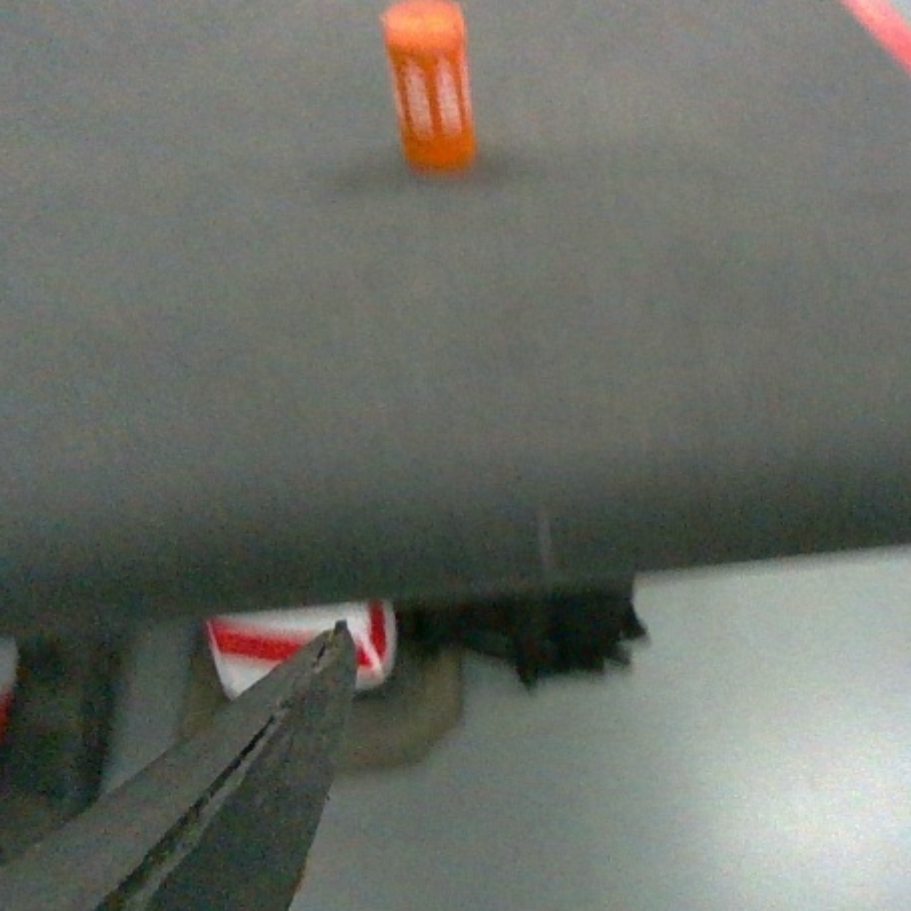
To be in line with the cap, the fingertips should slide 0.098 m to the left.
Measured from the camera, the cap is 0.433 m away.
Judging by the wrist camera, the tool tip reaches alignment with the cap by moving up.
